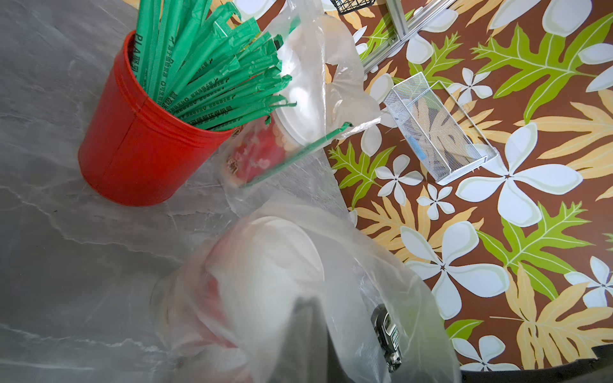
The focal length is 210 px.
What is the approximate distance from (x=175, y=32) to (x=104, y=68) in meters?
0.200

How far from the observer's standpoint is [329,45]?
31.7 cm

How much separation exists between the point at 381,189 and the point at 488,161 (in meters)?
0.290

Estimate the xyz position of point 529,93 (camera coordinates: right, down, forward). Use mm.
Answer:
(551, -220, 526)

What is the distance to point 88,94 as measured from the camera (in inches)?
10.68

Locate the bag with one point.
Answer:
(364, 265)

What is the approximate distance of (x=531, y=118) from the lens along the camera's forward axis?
0.522 meters

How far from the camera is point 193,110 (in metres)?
0.235

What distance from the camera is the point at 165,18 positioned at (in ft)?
0.598

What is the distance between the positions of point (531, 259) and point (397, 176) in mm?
365

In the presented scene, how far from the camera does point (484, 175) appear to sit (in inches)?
22.51

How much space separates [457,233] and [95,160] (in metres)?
0.759

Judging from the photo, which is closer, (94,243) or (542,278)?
(94,243)

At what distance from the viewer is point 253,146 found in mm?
325

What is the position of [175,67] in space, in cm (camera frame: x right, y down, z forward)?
(-12.5, -10.9, 20.6)

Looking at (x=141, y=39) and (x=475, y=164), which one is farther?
(x=475, y=164)

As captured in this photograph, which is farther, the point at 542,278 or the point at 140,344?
the point at 542,278

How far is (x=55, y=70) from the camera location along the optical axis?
25.4 cm
